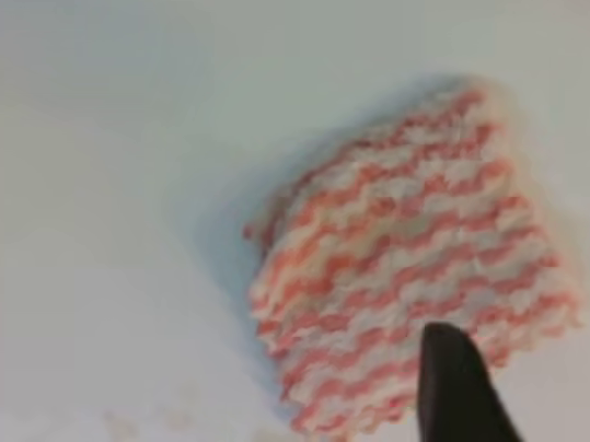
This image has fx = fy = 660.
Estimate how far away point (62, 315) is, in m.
0.28
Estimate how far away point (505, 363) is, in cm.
24.7
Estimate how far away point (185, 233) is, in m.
0.27
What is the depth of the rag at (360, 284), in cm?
24.8
